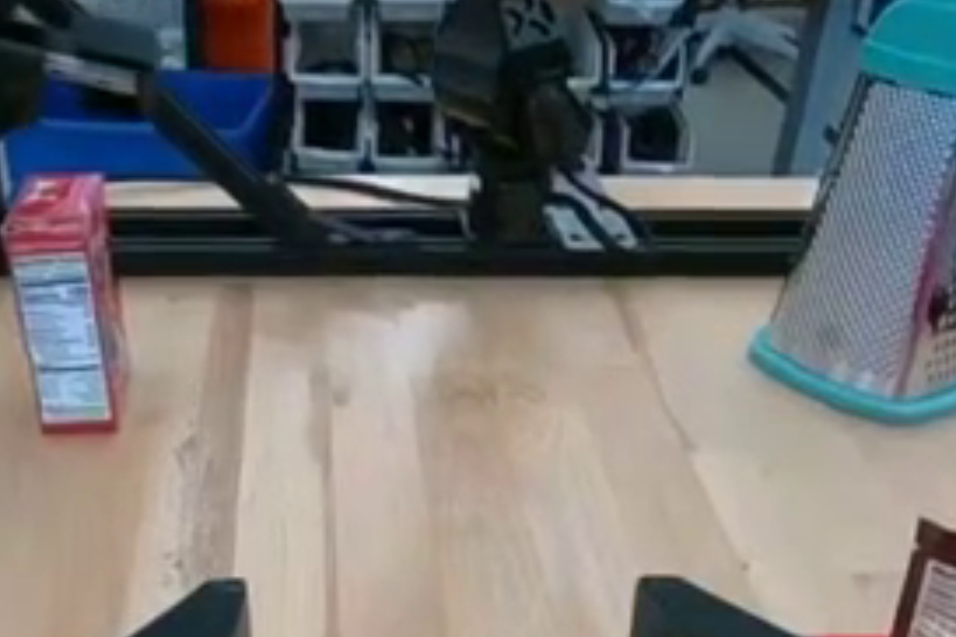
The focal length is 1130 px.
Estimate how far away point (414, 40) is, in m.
2.39
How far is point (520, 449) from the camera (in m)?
0.60
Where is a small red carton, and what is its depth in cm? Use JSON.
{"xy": [61, 302], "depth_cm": 56.3}
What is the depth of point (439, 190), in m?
0.87
